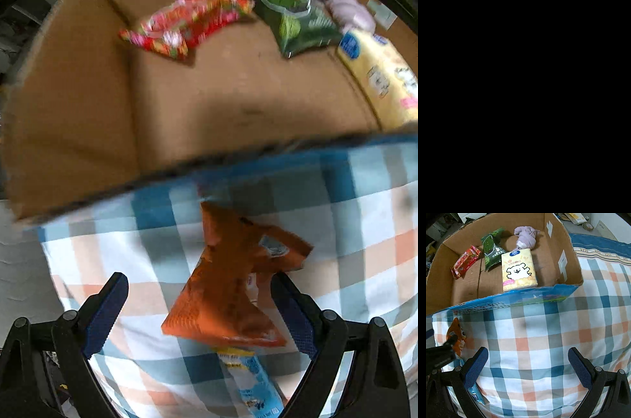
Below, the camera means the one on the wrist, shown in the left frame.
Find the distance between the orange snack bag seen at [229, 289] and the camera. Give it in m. 0.099 metres
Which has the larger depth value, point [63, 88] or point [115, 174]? Point [115, 174]
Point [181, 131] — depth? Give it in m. 0.149 metres
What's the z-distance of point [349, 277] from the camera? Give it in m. 0.132 metres
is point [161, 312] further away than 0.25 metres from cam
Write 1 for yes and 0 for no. 0
